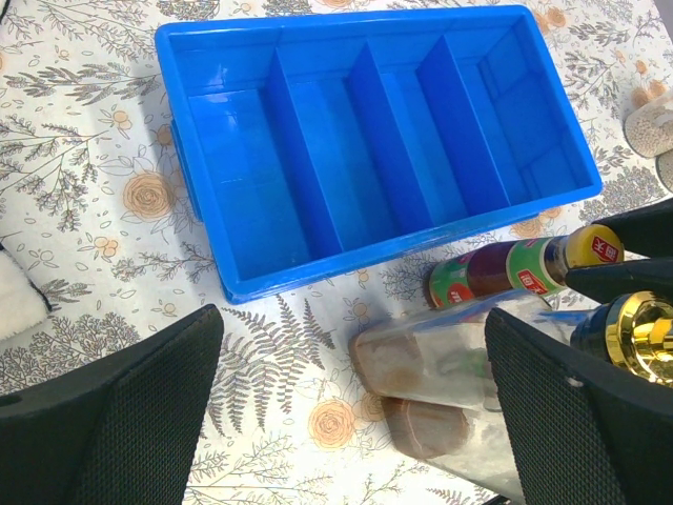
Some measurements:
Question: Depth check: is the blue tray seen at (x=240, y=179) in front of the yellow-capped sauce bottle seen at (x=503, y=271) from the camera's point of view?
Answer: No.

Question: In this picture, how far from the camera is the point at (x=28, y=463), in meters?
Answer: About 0.063m.

Question: Check which of the point at (x=185, y=378) and the point at (x=245, y=392) is farther from the camera.
Answer: Farther: the point at (x=245, y=392)

Question: Please report the distance between the lens and the point at (x=510, y=65). Use meters.
Answer: 0.457m, roughly.

Question: What's the distance from my viewpoint to the point at (x=572, y=458), in meters?
Answer: The depth is 0.087m.

Question: Which would the camera see as farther away: the point at (x=400, y=192) or the point at (x=543, y=391)?
Answer: Looks like the point at (x=400, y=192).

Question: What distance separates the blue tray seen at (x=240, y=179) from the yellow-capped sauce bottle seen at (x=503, y=271), in meters?
Answer: Somewhere around 0.228m.

